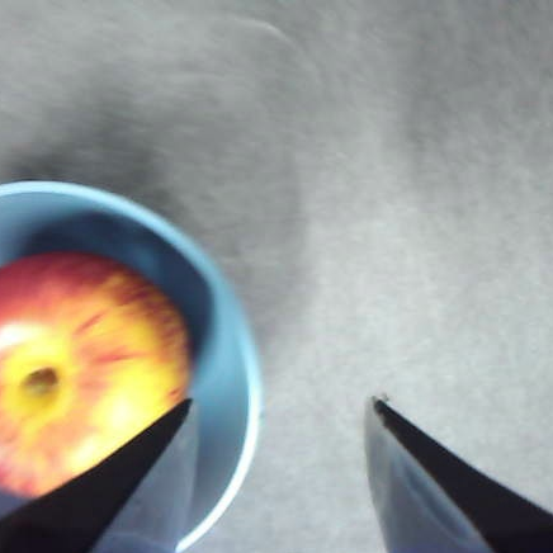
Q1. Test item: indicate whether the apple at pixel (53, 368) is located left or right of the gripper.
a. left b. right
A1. a

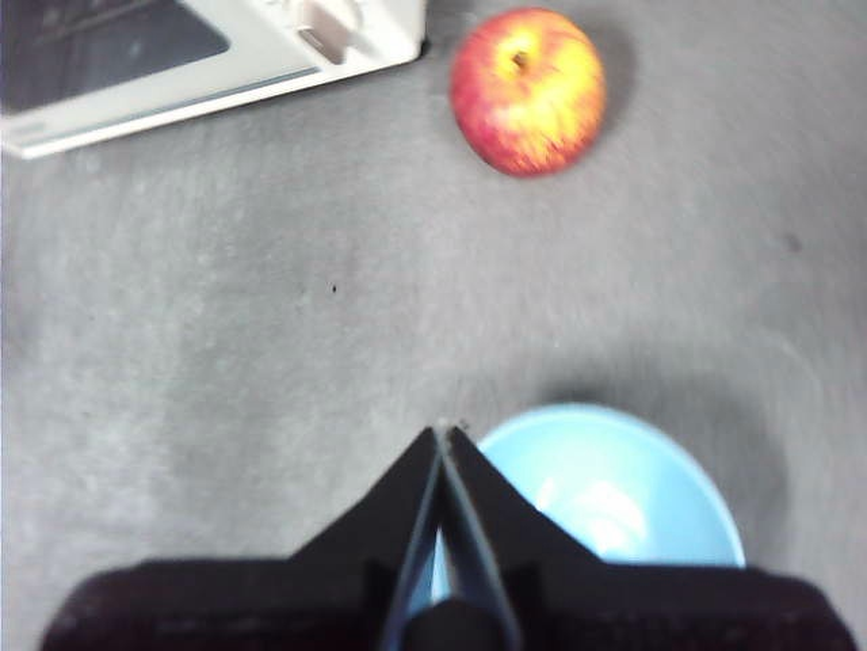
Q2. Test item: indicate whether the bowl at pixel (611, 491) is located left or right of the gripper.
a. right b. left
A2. a

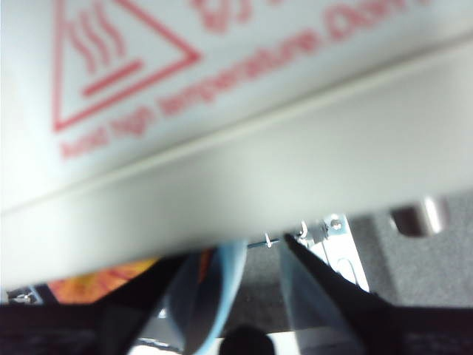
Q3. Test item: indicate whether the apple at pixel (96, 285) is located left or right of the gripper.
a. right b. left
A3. b

